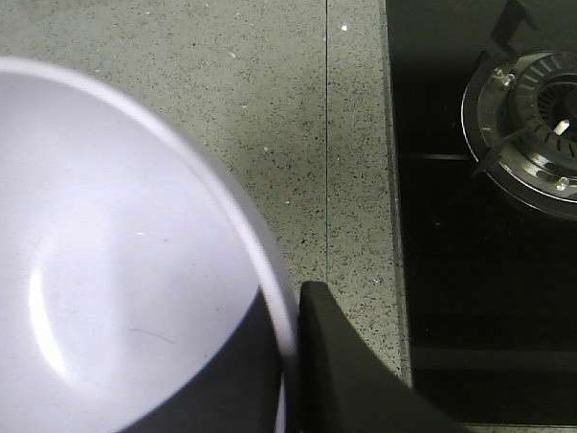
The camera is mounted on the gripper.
Is the camera closer to the surface at (474, 303) than to the surface at (426, 136)? Yes or no? Yes.
What is the direct line distance between the surface at (283, 223) and the surface at (474, 303) (mm)? 157
What's the distance to the surface at (459, 284) from the camera position (mm)? 362
Distance of the surface at (283, 223) from the lens (mm)? 386
Estimate depth: the surface at (537, 160). (Unit: mm) 382
Of the two, the surface at (39, 206) and the surface at (382, 350), which one is farther back? surface at (382, 350)
